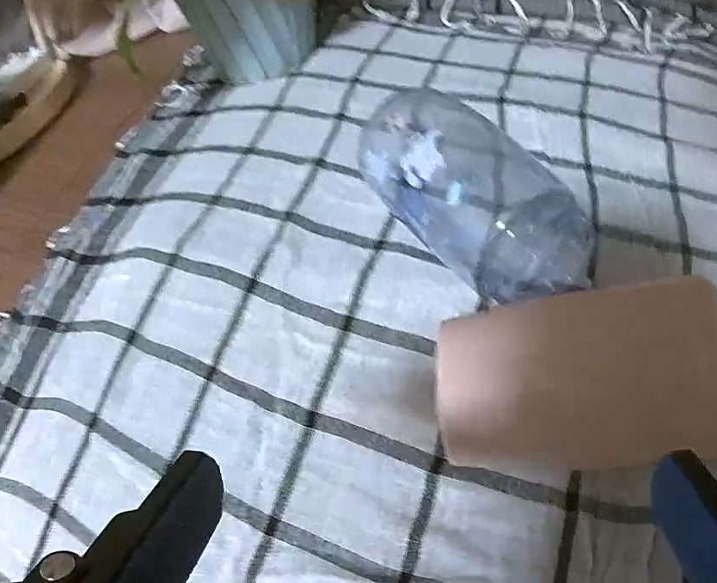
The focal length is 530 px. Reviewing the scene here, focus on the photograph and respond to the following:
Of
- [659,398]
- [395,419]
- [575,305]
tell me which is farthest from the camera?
[395,419]

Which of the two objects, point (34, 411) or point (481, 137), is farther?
point (34, 411)

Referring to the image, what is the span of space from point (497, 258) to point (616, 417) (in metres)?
0.09

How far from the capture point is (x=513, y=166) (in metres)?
0.23

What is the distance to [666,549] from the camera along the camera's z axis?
0.17 m

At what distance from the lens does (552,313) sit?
179 mm

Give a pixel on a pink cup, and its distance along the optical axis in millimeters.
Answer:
[585, 373], 163 millimeters

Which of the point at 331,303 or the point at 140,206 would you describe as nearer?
the point at 331,303

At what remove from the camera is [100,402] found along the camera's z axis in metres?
0.26

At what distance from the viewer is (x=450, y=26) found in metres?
0.44

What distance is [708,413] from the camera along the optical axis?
14.6 centimetres

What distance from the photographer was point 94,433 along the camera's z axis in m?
0.25

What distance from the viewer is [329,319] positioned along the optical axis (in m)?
0.27

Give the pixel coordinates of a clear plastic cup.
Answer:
[474, 201]

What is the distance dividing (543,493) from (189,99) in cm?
42.4

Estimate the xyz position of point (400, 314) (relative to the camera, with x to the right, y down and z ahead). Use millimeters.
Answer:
(21, 11, 262)

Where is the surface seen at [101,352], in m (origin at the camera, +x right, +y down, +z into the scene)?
(-0.152, 0.034, 0.282)

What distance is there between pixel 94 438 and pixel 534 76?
1.298 ft

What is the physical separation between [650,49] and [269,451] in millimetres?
435
